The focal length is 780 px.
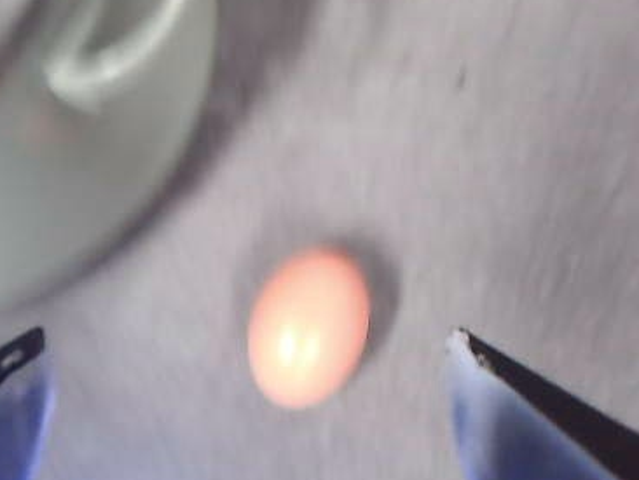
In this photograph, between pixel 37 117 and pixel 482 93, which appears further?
pixel 482 93

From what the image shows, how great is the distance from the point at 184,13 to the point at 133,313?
0.507 feet

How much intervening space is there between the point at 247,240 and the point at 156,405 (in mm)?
79

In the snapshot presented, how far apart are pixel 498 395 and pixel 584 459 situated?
0.057 feet

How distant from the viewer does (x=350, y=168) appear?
33.1 centimetres

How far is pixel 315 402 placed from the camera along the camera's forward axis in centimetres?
29.2

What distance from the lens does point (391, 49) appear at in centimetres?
33.7

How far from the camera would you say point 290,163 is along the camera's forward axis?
33.7 cm

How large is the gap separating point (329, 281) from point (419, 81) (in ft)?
0.322

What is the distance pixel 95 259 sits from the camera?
34.9 cm

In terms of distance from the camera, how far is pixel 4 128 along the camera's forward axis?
0.761 feet

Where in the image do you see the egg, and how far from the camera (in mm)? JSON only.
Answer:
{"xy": [308, 327], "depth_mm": 286}

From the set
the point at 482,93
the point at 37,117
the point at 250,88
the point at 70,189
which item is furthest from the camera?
the point at 250,88

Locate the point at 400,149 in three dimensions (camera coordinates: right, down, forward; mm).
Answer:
(33, -38, 327)

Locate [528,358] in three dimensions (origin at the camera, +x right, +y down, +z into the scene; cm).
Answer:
(7.6, 4.3, 30.0)

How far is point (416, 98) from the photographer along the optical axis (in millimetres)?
330

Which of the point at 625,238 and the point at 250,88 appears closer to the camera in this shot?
the point at 625,238

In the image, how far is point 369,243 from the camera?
323 millimetres
